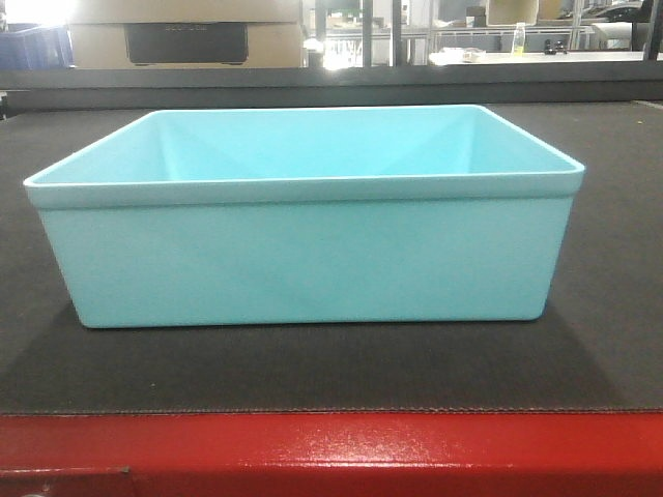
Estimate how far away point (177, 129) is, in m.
0.507
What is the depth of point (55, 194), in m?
0.285
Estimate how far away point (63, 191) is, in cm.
28.5
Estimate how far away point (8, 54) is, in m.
1.746
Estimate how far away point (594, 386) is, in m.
0.270
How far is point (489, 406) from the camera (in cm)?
25.8
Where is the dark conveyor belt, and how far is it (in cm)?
(596, 346), 30.2 cm
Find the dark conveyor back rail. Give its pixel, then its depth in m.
(557, 83), 1.041 m
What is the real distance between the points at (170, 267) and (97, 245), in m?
0.044
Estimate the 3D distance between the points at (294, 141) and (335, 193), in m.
0.237
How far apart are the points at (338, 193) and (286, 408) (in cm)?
11.9
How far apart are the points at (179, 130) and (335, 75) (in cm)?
61.3
